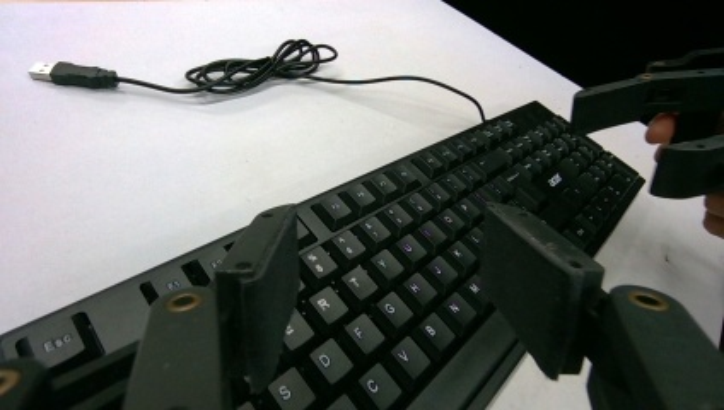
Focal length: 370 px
Operator: how far behind the black keyboard at (410, 248), depth-wise, is the free USB plug at (43, 70)? Report lengths in centimetres. Return JSON.
Robot: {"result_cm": 3.7}
Operator: Give me the range from the camera to the point at (222, 175). Report lengths in centimetres. Return JSON.
Robot: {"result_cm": 22.0}
Operator: what depth is the point at (94, 251) at
Report lengths in centimetres. Return JSON.
Robot: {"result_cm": 16.7}
Operator: Which of the two, the point at (197, 98) or the point at (559, 137), is further from the camera? Return JSON.
Robot: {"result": "point at (559, 137)"}
Operator: how about the point at (446, 224), is it farther than 53 centimeters from the camera
Return JSON.
Robot: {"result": false}
